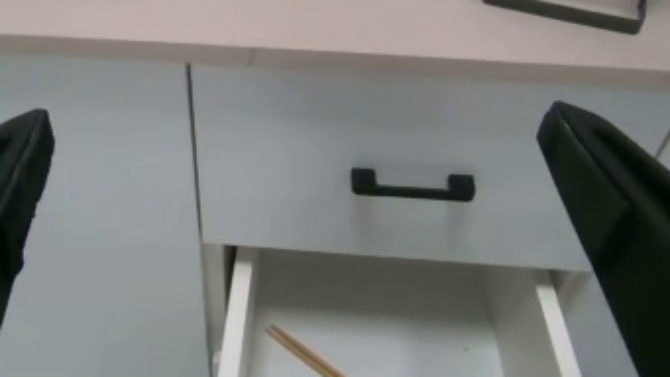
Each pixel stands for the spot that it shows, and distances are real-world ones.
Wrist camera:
The spot at (x=333, y=352) and the spot at (x=160, y=34) sit about 0.415 metres from each other.
Compared with the spot at (x=160, y=34), the spot at (x=281, y=297) is farther from the lens by 0.314 metres.
The spot at (x=333, y=352) is at a depth of 0.719 metres.
The spot at (x=311, y=65) appears at a camera distance of 0.453 metres.
Seen from the camera, the spot at (x=217, y=189) lies at a depth of 0.550 metres.
The spot at (x=325, y=346) has a depth from the camera of 0.724 metres.
The spot at (x=342, y=67) sits 0.455 metres from the camera.
